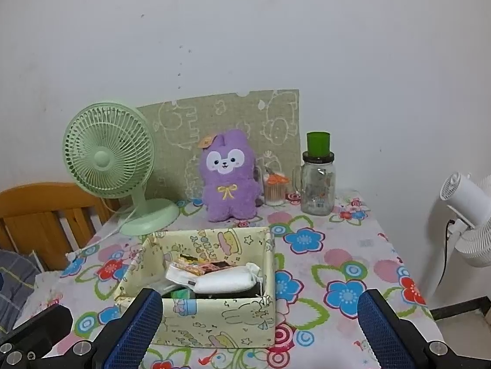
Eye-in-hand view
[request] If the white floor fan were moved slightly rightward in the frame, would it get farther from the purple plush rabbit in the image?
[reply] Yes.
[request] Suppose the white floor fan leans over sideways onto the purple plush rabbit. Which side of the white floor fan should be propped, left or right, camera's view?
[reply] Left.
